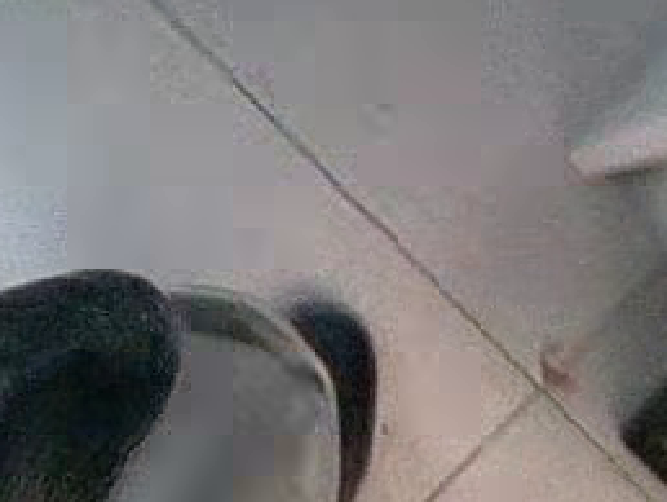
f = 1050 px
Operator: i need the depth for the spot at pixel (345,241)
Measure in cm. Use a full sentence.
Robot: The spot at pixel (345,241) has a depth from the camera of 62 cm.
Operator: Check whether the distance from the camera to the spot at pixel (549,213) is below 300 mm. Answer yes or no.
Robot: No.
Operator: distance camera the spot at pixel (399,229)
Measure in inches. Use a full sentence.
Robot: The z-distance from the camera to the spot at pixel (399,229) is 24 in.
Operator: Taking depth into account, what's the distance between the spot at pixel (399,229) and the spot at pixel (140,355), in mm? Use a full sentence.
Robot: The spot at pixel (399,229) and the spot at pixel (140,355) sit about 520 mm from each other.
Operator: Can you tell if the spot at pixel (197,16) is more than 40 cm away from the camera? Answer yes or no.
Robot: Yes.
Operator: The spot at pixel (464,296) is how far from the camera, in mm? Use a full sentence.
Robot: From the lens, the spot at pixel (464,296) is about 614 mm away.
